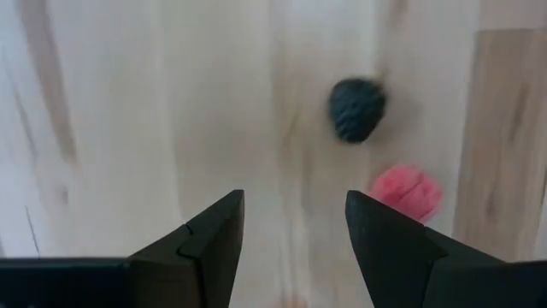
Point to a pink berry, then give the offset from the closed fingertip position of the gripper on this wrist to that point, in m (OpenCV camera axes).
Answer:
(406,193), offset (0.047, -0.003, 0.011)

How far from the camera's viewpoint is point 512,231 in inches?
5.56

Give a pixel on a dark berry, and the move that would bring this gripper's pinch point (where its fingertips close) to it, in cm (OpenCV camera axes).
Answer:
(358, 109), offset (2.2, -3.7, -0.1)

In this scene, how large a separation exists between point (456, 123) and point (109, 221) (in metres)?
0.170

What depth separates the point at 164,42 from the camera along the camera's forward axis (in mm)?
115

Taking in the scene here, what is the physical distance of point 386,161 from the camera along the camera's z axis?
130 mm

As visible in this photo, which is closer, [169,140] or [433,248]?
[433,248]

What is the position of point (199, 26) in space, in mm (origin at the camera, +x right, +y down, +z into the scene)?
(-32, -54, 114)

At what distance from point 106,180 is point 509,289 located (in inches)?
5.65

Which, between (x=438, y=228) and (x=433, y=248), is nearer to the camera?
(x=433, y=248)

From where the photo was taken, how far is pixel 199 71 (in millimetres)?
118

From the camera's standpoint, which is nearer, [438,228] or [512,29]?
[512,29]

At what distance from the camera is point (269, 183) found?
0.131 metres

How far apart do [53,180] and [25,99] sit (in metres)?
0.037

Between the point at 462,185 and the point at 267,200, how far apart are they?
0.096 meters

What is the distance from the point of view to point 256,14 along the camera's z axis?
11.4cm

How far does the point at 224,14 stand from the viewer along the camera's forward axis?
11.3 cm

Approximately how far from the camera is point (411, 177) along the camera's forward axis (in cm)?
12.1

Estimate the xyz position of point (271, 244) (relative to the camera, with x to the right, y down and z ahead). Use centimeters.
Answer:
(-0.2, 4.4, 13.8)
